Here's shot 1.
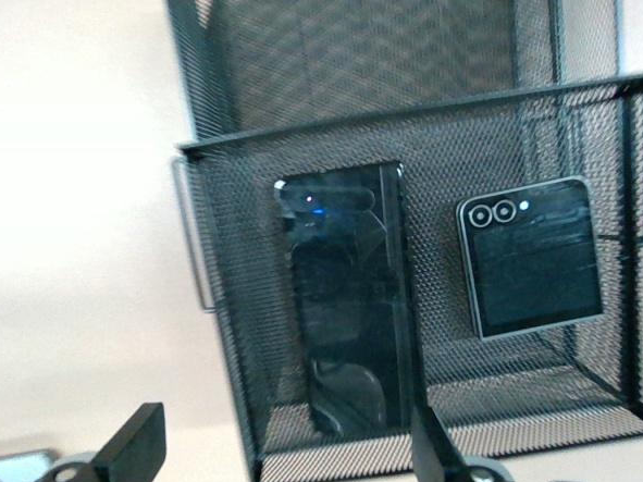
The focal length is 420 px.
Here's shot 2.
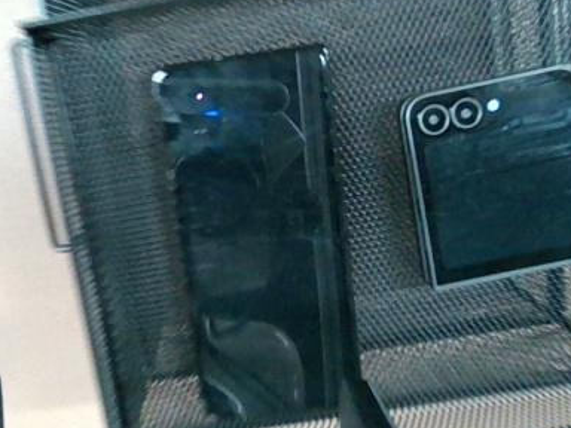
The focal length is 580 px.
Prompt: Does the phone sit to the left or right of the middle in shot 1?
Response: right

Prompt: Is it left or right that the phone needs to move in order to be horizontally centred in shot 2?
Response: left

